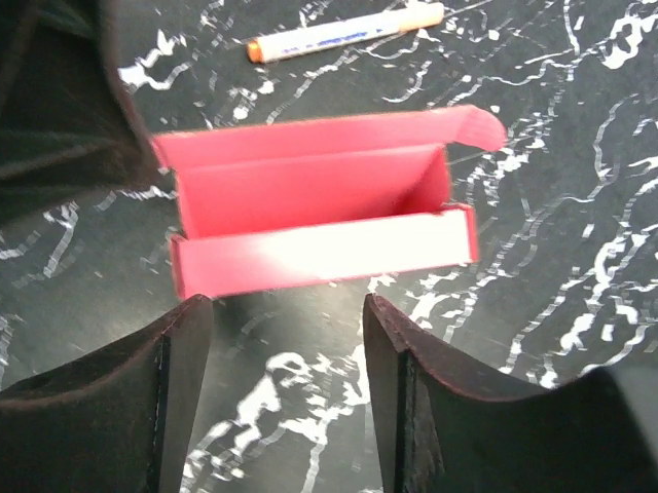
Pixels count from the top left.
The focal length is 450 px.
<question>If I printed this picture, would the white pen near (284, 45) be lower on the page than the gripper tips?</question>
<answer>No.</answer>
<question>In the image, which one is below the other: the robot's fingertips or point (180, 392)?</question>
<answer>Point (180, 392) appears below the robot's fingertips in the image.</answer>
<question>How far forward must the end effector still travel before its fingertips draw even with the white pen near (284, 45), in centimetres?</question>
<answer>Looks like 17.2 centimetres.</answer>
